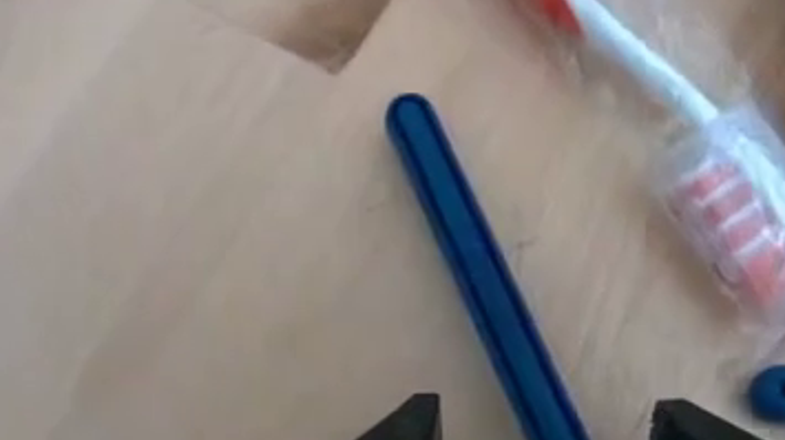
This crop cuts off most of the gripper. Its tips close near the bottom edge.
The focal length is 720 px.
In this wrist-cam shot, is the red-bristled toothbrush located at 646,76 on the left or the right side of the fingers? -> Looks like right.
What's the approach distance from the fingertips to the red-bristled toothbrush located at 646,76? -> 6.1 cm or so.
